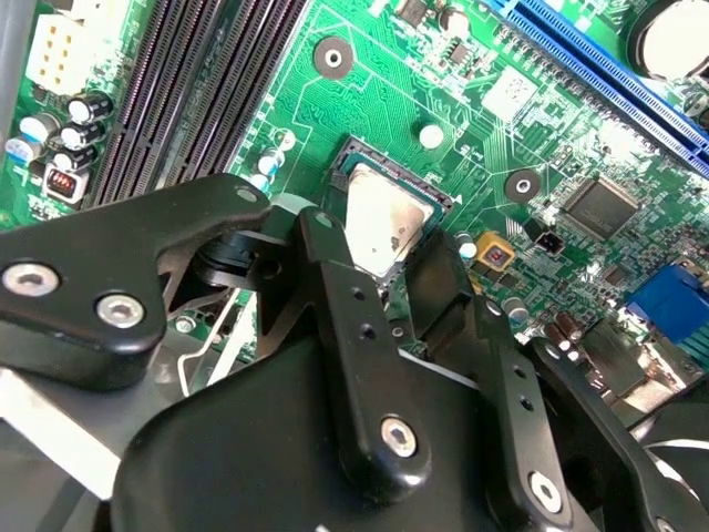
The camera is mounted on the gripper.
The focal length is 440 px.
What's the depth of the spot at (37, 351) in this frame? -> 5.7 centimeters.
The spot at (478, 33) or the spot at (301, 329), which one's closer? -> The spot at (301, 329).
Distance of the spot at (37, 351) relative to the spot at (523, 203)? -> 14.2 centimeters.
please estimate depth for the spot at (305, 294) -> 9.4 centimeters.
